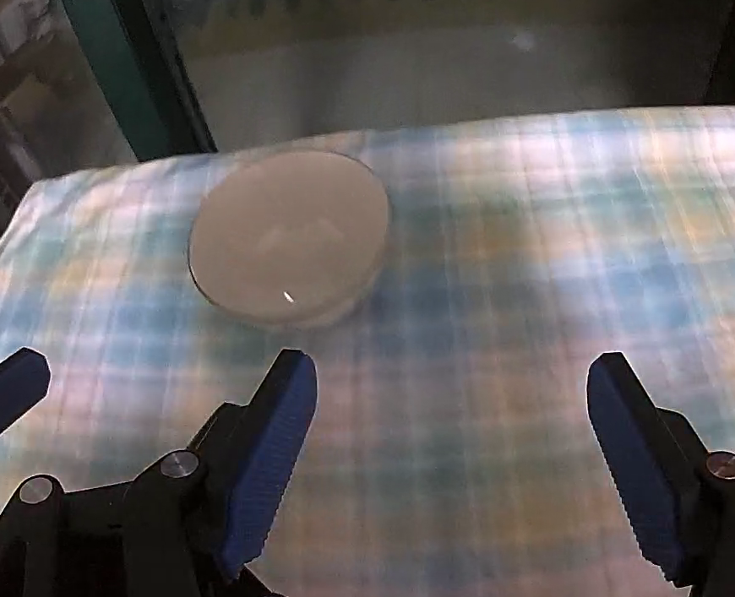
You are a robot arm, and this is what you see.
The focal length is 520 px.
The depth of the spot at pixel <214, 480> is 8.3 cm.
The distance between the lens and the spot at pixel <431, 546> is 26.1 cm.
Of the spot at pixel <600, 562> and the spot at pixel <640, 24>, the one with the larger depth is the spot at pixel <640, 24>.
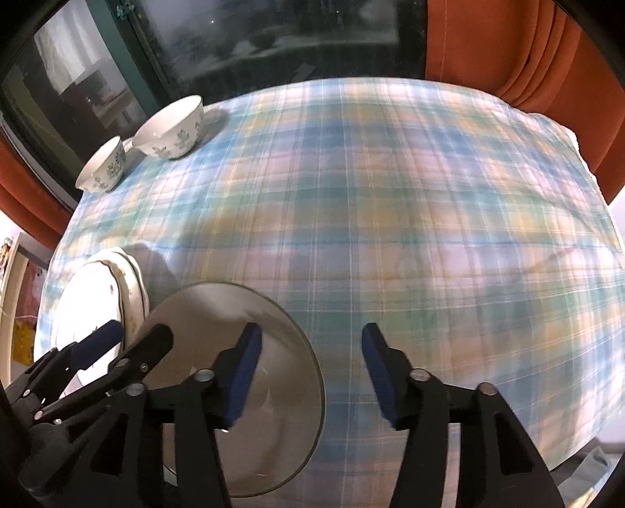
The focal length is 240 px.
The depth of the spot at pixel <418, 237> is 20.2 cm.
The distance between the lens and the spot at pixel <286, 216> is 23.0 cm.
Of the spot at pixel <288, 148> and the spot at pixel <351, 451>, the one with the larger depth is the spot at pixel <288, 148>.
